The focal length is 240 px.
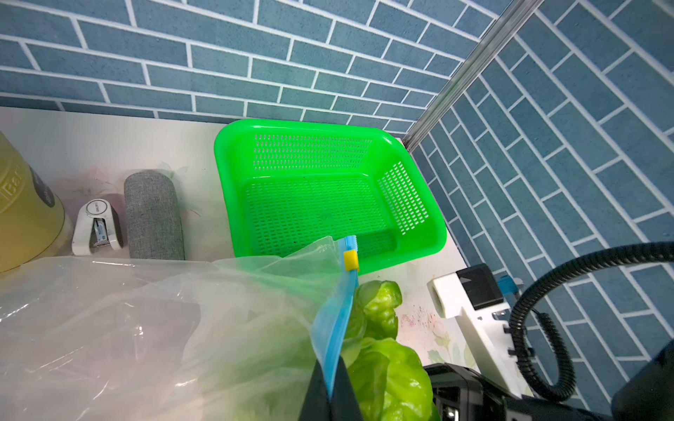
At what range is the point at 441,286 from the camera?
0.581 ft

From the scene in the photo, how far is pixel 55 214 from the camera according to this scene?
0.258m

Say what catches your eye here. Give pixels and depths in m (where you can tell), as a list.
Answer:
- white stapler [98, 226]: 0.298 m
- yellow slider [350, 261]
- grey cylinder [152, 214]: 0.320 m
- clear zipper bag [109, 327]

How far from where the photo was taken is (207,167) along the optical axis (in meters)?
0.417

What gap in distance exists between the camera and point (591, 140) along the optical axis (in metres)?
0.409

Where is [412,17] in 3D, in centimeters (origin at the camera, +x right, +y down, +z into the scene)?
(14.8, -34.8, 42.1)

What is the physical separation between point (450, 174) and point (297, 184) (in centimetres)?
43.3

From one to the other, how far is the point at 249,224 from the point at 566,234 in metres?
0.593

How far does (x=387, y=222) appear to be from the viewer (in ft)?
1.710

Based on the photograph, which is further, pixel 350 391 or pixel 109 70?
pixel 109 70

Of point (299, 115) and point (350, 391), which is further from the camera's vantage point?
point (299, 115)

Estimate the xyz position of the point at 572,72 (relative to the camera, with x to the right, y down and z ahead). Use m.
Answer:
(0.430, -0.254, 0.418)

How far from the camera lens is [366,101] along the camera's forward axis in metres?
0.561

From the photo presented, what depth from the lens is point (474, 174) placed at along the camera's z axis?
0.589 meters

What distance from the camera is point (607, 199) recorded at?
401 mm

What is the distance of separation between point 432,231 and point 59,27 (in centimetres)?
59.5

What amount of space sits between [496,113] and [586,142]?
0.555 feet

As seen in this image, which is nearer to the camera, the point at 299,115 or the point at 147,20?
the point at 147,20
